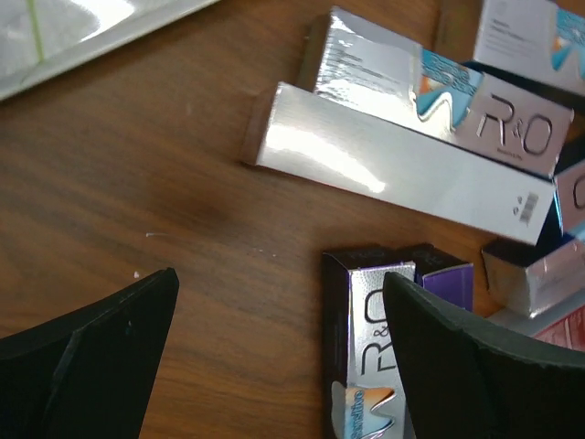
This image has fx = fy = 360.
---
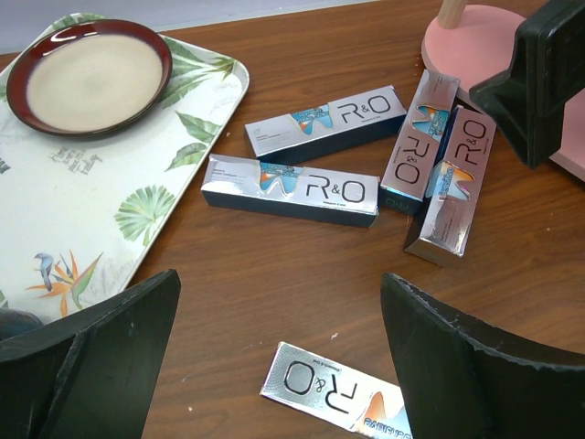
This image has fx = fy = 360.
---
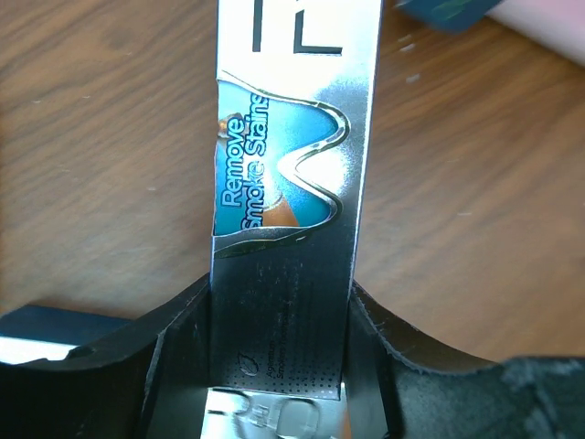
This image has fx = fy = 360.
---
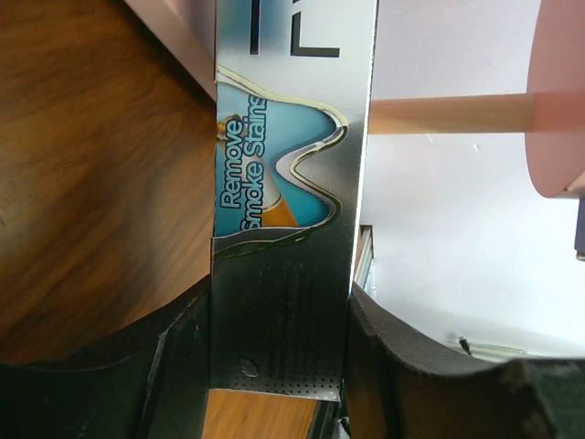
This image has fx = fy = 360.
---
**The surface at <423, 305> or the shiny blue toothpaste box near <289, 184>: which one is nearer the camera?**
The shiny blue toothpaste box near <289, 184>.

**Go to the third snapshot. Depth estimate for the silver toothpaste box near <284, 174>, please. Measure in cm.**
10.8 centimetres.

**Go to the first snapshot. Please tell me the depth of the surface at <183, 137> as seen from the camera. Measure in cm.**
20.5 centimetres.

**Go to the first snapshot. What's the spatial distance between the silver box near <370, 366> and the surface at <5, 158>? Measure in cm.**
24.2 centimetres.

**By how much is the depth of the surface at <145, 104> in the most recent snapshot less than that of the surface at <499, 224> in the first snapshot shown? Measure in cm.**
7.6 centimetres.

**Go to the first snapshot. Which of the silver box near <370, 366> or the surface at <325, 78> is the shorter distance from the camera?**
The surface at <325, 78>.

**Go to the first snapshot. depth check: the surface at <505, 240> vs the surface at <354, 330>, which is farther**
The surface at <505, 240>.

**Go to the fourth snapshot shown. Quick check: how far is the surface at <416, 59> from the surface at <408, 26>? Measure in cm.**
4.3 centimetres.

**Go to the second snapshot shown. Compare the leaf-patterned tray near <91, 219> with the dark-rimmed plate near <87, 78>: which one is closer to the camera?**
The leaf-patterned tray.

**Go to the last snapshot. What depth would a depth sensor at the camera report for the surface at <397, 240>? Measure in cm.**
66.8 centimetres.

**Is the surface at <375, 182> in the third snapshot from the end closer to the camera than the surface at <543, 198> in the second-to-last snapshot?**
Nope.

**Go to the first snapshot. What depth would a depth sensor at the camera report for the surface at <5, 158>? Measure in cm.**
18.1 centimetres.

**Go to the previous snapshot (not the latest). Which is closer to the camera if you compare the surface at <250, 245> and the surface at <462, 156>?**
The surface at <250, 245>.

